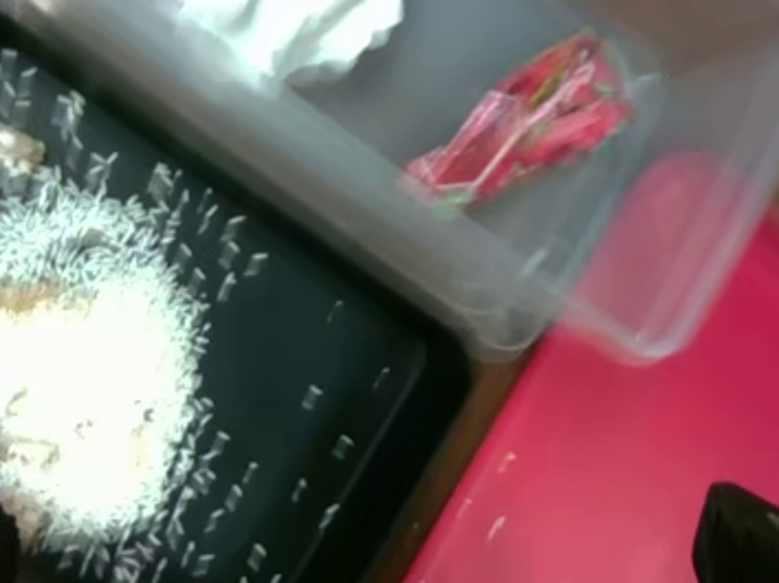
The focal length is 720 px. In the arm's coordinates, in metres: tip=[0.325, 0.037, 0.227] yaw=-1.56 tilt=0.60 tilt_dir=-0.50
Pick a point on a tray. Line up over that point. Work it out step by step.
Tray: pixel (317, 324)
Spot straight below the gripper: (184, 370)
Gap right in the image ~ 0.061 m
Gap up in the image ~ 0.020 m
Image right, in the arm's axes = (cos(yaw), sin(yaw)) = (cos(-1.56), sin(-1.56)) = (0.011, -1.000)
Image up, in the arm's axes = (-sin(yaw), cos(yaw)) = (1.000, 0.011)
Move = gap right * image right + gap up * image up = 0.061 * (0.011, -1.000) + 0.020 * (1.000, 0.011) = (0.021, -0.061) m
New position = tip + move = (0.325, 0.037) + (0.021, -0.061) = (0.346, -0.024) m
Length of the move = sqrt(0.021**2 + (-0.061)**2) = 0.065 m
Already lined up (within 0.02 m)? 0.065 >= 0.02, so no
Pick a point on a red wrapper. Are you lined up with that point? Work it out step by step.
Red wrapper: pixel (557, 108)
Spot straight below the gripper: (184, 370)
Gap right in the image ~ 0.179 m
Gap up in the image ~ 0.130 m
Image right, in the arm's axes = (cos(yaw), sin(yaw)) = (cos(-1.56), sin(-1.56)) = (0.011, -1.000)
Image up, in the arm's axes = (-sin(yaw), cos(yaw)) = (1.000, 0.011)
Move = gap right * image right + gap up * image up = 0.179 * (0.011, -1.000) + 0.130 * (1.000, 0.011) = (0.132, -0.178) m
New position = tip + move = (0.325, 0.037) + (0.132, -0.178) = (0.457, -0.141) m
Length of the move = sqrt(0.132**2 + (-0.178)**2) = 0.222 m
Lined up (within 0.02 m)? 0.222 >= 0.02, so no
